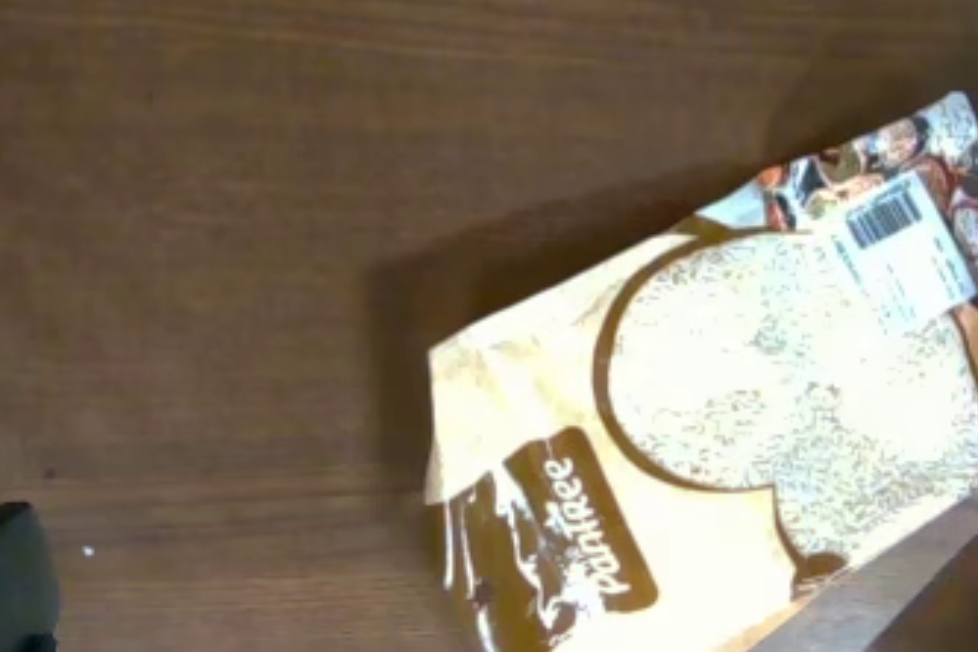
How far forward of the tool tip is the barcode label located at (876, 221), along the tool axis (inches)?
8.9
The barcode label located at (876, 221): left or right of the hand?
right
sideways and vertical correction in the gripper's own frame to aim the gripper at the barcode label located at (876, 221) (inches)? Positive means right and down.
(4.7, 3.0)
